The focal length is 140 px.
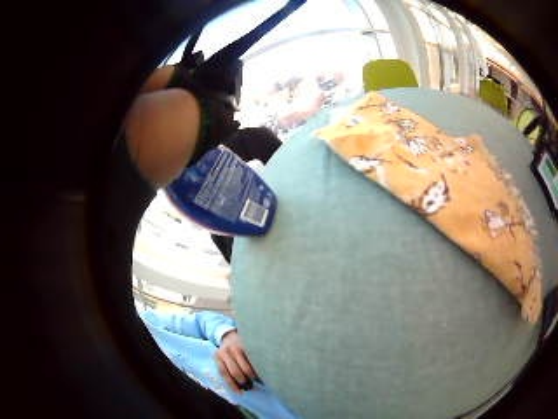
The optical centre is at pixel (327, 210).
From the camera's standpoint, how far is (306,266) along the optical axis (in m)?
0.176

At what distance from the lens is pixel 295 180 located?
274 mm

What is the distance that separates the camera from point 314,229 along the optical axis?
0.197 m

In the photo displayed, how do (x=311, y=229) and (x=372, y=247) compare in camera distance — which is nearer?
(x=372, y=247)

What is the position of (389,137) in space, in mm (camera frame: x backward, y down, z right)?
(-185, -113, 95)

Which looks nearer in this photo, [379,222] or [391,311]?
[391,311]

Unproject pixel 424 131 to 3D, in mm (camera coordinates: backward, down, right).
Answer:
(-173, -129, 158)

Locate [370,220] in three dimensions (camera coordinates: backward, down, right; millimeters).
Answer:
(-169, 12, 53)

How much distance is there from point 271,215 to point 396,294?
217 mm

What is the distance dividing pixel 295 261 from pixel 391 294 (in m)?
0.129

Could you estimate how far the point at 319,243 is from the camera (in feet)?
0.602

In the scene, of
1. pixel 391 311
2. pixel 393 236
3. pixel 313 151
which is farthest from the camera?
pixel 313 151

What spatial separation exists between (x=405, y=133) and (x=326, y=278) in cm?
23.8

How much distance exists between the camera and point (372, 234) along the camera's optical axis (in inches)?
6.30

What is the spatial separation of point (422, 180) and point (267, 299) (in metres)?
0.264

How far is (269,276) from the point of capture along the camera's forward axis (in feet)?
0.632

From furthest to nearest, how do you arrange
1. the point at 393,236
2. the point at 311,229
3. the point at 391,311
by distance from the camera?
the point at 311,229
the point at 393,236
the point at 391,311

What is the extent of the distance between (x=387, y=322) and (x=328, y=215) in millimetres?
151

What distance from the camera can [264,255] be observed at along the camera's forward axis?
8.56 inches

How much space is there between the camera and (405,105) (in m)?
0.244

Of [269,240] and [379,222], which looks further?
[269,240]

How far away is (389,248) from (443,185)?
9.9 centimetres

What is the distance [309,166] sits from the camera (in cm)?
27.6
